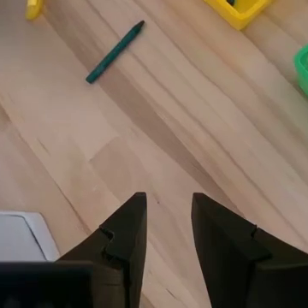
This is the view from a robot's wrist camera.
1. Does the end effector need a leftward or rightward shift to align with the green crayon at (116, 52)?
Left.
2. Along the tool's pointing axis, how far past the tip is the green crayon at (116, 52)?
22.7 cm.
